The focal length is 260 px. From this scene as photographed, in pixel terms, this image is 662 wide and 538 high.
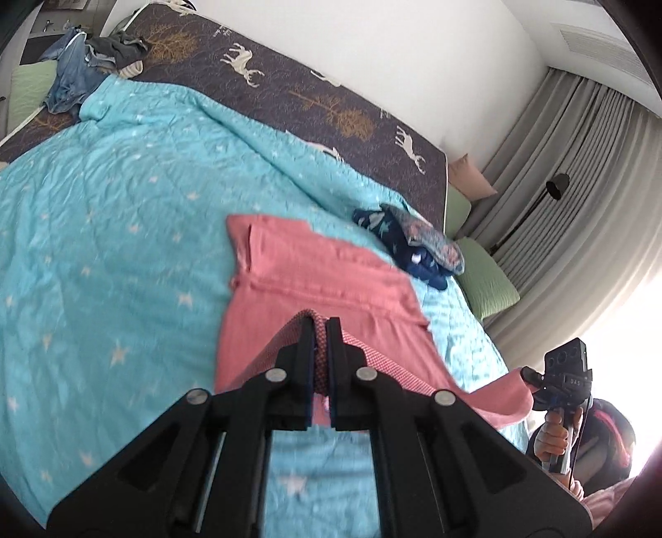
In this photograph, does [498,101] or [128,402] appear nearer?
[128,402]

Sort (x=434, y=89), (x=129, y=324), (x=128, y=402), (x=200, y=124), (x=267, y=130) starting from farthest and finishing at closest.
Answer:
(x=434, y=89) > (x=267, y=130) > (x=200, y=124) > (x=129, y=324) > (x=128, y=402)

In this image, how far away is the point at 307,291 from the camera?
347 millimetres

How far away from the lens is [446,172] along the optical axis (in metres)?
1.37

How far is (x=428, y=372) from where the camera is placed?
1.138 feet

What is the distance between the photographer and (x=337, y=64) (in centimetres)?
103.1

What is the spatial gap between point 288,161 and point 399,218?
0.41 meters

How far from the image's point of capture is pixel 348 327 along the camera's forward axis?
1.103ft

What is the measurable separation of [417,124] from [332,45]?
697 mm

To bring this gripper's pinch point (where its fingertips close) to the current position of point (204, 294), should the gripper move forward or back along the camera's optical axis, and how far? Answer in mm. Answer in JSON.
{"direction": "forward", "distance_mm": 140}

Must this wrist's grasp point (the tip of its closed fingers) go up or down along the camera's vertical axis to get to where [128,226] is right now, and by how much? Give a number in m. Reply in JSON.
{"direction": "up", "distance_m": 0.094}

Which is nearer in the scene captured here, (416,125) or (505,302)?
(505,302)

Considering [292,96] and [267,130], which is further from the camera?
[292,96]

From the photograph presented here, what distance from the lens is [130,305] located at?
0.756ft

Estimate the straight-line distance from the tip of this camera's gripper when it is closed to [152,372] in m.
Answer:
0.18

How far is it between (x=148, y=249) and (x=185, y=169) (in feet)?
0.86

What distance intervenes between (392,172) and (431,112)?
23.94 inches

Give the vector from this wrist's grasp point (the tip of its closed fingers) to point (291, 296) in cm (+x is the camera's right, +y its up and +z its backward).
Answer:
(-3.7, -0.9, -19.4)

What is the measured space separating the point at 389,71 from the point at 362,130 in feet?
1.54

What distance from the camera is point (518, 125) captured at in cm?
128.2

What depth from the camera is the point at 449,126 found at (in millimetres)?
1342

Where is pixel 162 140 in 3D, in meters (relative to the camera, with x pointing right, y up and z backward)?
(-0.448, 0.346, -0.561)

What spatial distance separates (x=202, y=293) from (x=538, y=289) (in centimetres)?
157.8

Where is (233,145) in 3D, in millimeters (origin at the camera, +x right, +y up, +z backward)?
(-273, 367, -712)

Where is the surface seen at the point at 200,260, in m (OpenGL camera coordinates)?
(-0.160, 0.003, -0.314)

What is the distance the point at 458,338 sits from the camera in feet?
1.66

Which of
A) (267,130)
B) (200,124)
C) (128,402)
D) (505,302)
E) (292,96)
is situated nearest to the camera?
(128,402)
